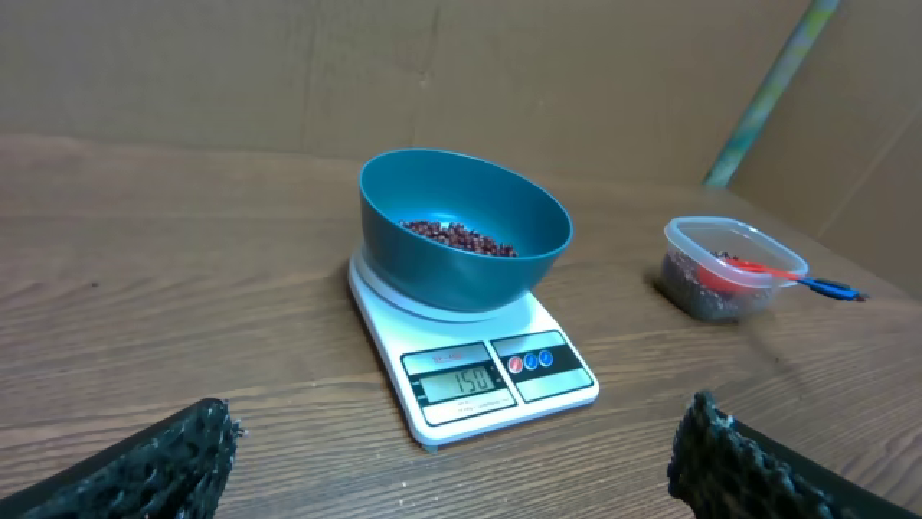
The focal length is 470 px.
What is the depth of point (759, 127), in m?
0.957
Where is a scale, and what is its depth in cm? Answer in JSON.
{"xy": [434, 325], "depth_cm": 34.7}
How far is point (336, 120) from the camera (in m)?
0.594
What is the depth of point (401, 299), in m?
0.342
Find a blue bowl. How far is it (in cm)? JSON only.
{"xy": [464, 237], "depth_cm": 42.9}
